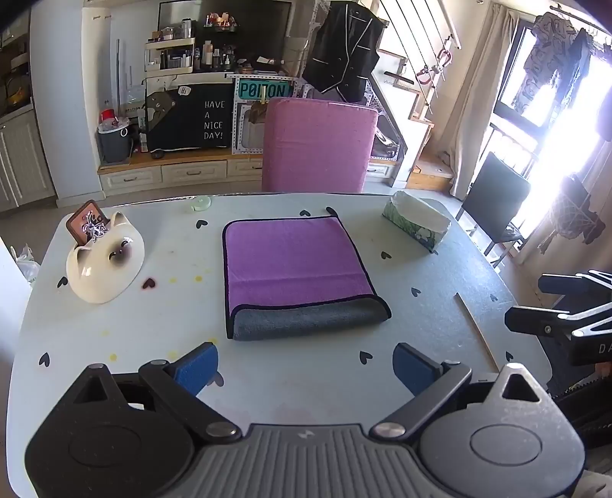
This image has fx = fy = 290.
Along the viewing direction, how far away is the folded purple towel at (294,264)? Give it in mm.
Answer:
Somewhere near 585 mm.
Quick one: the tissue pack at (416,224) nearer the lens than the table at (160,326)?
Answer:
Nope.
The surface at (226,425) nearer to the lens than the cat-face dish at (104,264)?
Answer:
Yep.
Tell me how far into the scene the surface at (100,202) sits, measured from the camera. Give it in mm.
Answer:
The camera is 1679 mm from the surface at (100,202).
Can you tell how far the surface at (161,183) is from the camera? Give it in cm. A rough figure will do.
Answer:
Maybe 181 cm.
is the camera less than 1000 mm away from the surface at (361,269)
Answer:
Yep.
